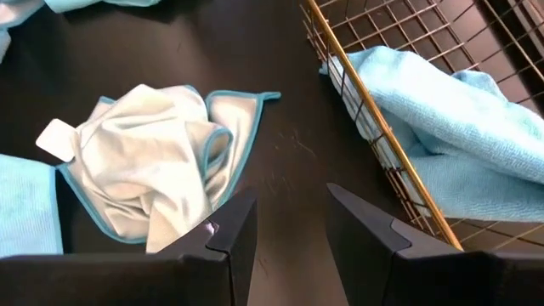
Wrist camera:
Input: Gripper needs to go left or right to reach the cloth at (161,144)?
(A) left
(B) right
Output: A
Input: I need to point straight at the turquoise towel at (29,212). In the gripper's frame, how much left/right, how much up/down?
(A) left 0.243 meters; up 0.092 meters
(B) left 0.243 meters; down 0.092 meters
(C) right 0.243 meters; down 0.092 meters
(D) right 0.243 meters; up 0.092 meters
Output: B
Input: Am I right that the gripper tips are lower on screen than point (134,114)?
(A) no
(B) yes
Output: B
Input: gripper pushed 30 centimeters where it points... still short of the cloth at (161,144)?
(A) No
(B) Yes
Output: A
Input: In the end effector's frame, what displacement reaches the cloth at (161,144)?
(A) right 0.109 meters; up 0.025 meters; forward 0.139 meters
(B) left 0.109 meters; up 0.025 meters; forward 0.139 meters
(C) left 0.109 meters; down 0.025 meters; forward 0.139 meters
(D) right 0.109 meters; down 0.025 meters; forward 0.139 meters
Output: C
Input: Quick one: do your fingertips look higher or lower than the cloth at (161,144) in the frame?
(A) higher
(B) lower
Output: B
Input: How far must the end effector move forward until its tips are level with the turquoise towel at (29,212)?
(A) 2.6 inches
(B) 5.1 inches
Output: B
